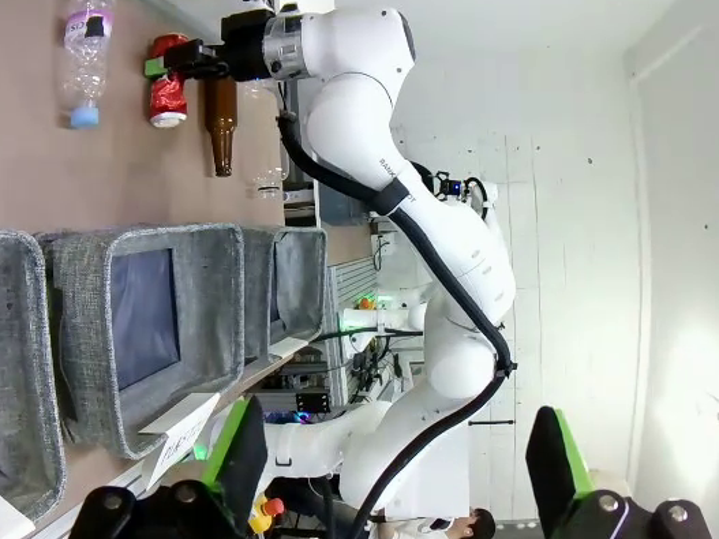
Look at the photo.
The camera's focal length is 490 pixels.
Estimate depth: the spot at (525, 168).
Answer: Around 3.851 m.
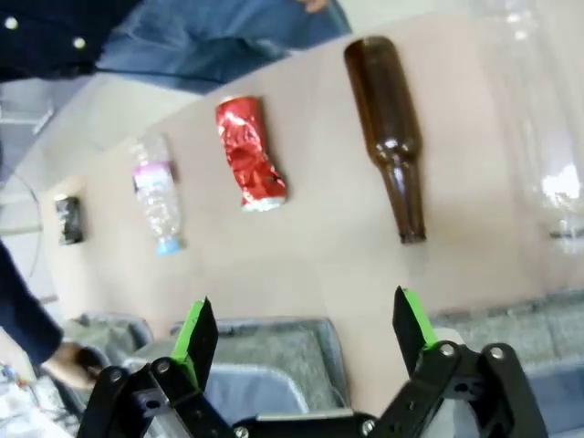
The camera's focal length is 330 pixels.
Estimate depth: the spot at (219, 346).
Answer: Around 0.381 m.
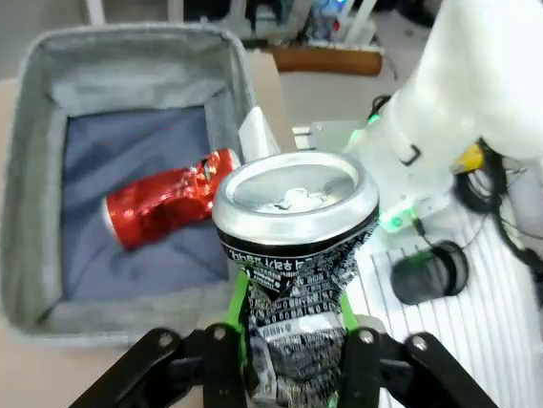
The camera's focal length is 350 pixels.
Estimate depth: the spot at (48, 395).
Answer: Around 0.249 m.
